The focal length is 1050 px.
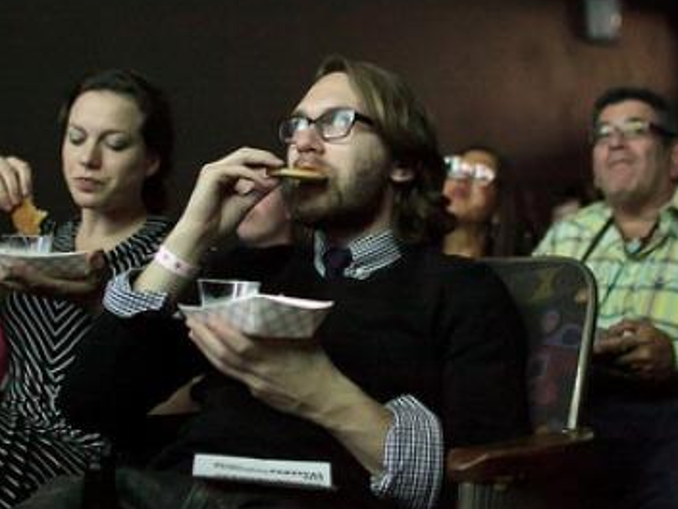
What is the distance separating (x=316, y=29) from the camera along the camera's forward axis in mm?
2308

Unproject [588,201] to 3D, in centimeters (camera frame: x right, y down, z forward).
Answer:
(97, -20, 406)

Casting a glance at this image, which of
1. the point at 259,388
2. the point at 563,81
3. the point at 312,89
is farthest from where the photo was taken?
the point at 563,81

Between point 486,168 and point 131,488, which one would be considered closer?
point 131,488

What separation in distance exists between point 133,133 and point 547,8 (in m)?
2.52

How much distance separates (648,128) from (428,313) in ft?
3.65

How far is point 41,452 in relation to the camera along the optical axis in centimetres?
163

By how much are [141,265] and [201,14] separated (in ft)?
1.94

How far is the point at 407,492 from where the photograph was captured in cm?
138

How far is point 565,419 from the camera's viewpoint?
1531 mm

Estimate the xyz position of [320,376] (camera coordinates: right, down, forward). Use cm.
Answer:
(-2, 16, 138)

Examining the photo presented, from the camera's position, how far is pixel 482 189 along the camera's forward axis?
10.2ft

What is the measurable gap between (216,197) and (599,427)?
1.00 metres

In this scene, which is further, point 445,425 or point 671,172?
point 671,172

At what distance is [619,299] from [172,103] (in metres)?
1.06

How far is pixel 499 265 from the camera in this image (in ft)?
5.71

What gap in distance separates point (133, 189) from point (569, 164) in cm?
279

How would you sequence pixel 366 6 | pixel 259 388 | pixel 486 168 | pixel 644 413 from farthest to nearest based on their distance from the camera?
pixel 486 168, pixel 366 6, pixel 644 413, pixel 259 388

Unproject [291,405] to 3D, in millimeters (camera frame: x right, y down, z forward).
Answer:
(-63, 202, 1398)

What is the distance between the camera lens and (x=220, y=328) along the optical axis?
4.34 feet

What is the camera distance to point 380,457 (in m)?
1.38

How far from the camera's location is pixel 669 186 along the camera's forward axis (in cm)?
241

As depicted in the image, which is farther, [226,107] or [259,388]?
[226,107]
